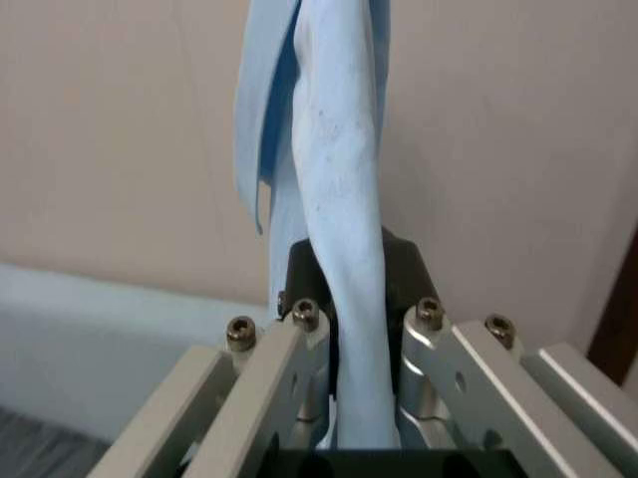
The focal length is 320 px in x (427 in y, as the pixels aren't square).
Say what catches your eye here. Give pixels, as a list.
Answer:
- blue cloth (344, 248)

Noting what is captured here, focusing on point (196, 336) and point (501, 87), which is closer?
point (501, 87)

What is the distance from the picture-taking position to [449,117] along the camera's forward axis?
51.1cm

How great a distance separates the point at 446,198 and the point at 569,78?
0.684ft

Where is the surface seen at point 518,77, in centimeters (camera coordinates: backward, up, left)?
(-46.9, 18.0, -29.7)

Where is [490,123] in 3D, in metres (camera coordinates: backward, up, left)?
(-0.501, 0.137, -0.273)

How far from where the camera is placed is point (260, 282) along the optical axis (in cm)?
73.9

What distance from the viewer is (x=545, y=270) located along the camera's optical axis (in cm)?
55.8

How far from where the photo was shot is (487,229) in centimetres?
56.0

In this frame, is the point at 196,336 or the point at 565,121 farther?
the point at 196,336

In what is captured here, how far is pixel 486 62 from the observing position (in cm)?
47.3

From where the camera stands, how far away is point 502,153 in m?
0.512

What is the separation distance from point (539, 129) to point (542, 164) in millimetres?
43

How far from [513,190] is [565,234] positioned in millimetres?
103

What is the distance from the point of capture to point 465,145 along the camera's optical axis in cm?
52.1

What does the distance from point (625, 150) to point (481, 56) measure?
9.24 inches

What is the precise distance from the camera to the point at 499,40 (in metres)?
0.459
